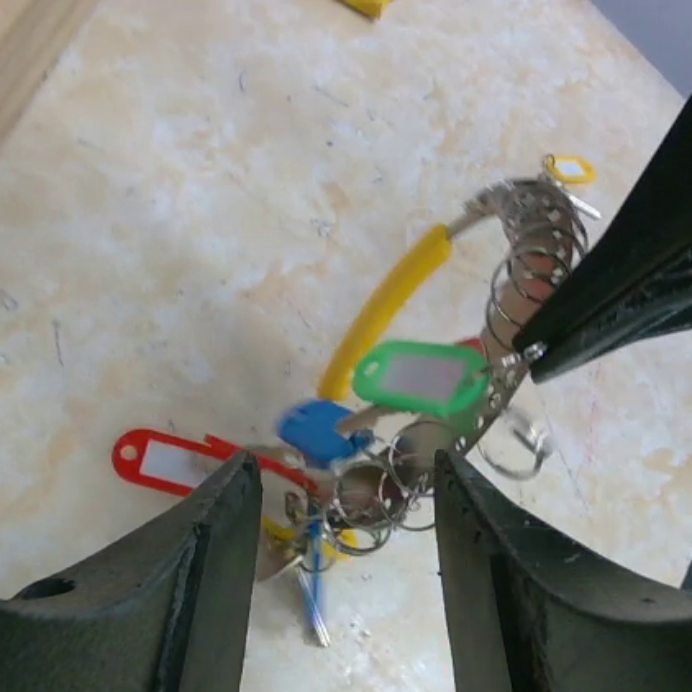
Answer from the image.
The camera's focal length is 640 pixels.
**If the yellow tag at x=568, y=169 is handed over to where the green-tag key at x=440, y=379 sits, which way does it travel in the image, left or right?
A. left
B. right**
A. left

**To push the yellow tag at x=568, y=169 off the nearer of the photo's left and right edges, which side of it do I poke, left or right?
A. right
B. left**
B. left

